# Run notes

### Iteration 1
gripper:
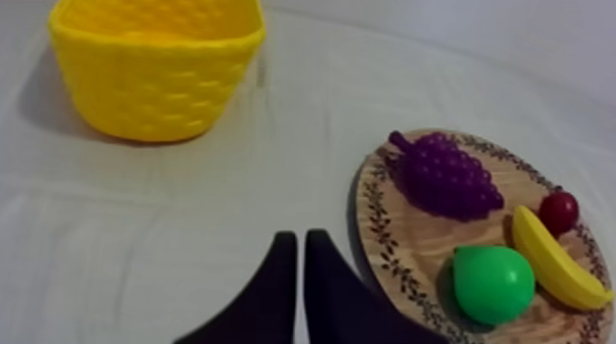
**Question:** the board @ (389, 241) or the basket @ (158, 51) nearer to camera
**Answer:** The basket sits closer.

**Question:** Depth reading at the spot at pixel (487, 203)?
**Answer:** Maybe 42.9cm.


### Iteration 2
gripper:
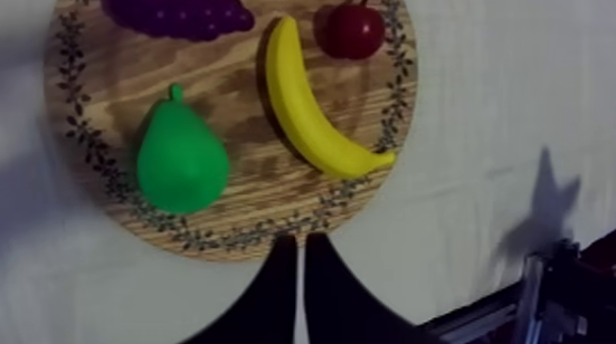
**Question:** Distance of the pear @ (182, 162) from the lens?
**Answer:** It's roughly 31.0cm from the lens.

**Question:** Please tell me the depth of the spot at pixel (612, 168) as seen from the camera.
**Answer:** I'd say 62.0cm.

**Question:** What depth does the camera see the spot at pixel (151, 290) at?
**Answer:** 36.0cm or so.


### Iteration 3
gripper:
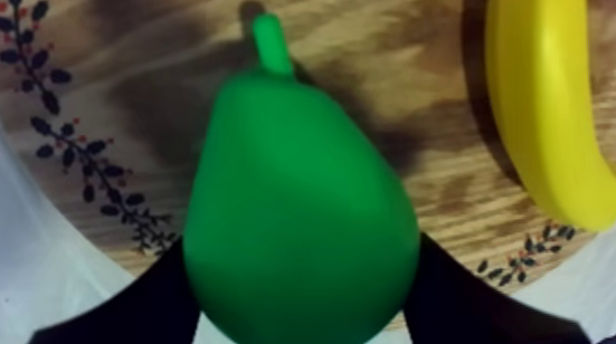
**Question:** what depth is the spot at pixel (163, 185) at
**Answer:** Somewhere near 17.0cm.

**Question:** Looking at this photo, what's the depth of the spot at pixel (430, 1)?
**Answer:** Somewhere near 13.7cm.

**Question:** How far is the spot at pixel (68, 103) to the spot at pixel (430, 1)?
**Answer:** I get 13.7cm.

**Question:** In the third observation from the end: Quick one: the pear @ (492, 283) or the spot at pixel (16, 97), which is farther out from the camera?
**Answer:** The more distant is the spot at pixel (16, 97).

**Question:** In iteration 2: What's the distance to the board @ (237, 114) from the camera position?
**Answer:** About 37.3cm from the camera.

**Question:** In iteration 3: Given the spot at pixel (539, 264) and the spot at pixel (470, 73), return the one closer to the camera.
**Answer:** The nearer one is the spot at pixel (470, 73).

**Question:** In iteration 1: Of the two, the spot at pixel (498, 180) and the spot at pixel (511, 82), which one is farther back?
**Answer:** Looks like the spot at pixel (511, 82).

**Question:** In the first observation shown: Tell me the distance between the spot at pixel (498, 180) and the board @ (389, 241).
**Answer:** Approximately 19.3cm.

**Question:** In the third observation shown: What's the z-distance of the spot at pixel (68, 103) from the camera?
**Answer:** I'd estimate 14.4cm.

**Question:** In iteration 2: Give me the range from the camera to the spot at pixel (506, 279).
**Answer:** Estimated at 53.9cm.

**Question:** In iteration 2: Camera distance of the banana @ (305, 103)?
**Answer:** That's 36.1cm.

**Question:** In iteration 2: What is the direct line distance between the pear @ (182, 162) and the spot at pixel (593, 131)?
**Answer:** Estimated: 61.8cm.

